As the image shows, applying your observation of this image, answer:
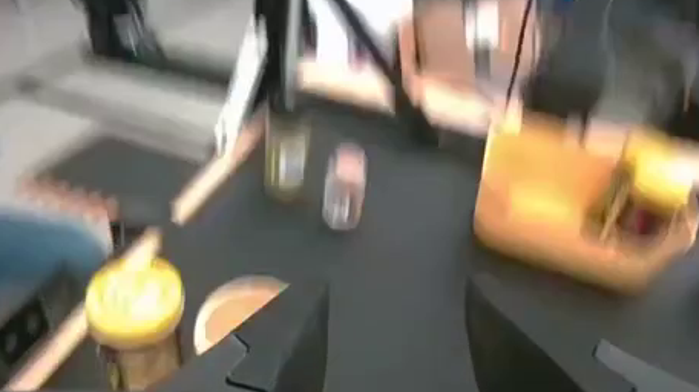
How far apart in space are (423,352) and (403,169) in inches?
10.24

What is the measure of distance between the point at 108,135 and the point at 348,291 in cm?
184.4

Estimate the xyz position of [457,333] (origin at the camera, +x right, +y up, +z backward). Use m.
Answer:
(0.090, -0.115, -0.410)

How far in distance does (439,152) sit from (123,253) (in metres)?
0.390

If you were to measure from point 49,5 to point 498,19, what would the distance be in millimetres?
2746

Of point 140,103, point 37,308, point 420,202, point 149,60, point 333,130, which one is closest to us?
point 37,308

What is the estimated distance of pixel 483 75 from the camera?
87.82 inches

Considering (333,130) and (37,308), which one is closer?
(37,308)

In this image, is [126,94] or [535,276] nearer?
[535,276]

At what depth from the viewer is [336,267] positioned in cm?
45.3

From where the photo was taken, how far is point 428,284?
45.0cm

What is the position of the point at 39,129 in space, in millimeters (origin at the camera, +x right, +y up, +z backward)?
(-1271, 272, -2035)

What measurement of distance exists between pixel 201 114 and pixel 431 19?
1.124 metres

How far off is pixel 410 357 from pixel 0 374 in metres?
0.279

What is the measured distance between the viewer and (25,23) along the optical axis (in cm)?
288.8

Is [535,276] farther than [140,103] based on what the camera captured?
No

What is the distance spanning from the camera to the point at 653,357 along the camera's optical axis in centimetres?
41.4

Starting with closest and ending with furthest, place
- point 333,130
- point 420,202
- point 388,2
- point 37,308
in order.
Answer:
point 37,308 < point 420,202 < point 333,130 < point 388,2

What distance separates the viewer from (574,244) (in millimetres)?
479

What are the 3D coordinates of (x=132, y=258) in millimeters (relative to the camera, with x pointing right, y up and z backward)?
(-189, -54, -431)

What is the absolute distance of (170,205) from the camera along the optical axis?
49.2 cm

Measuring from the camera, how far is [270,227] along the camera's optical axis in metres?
0.485

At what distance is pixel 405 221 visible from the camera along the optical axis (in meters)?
0.519
